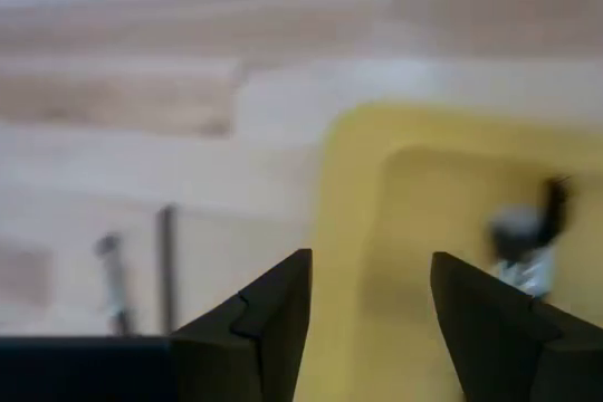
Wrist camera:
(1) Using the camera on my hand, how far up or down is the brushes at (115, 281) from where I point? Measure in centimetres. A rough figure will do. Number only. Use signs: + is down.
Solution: 8
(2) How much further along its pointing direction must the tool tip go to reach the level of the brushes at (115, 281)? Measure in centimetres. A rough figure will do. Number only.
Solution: 11
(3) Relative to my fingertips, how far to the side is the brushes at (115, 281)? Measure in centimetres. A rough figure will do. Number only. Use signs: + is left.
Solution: 16
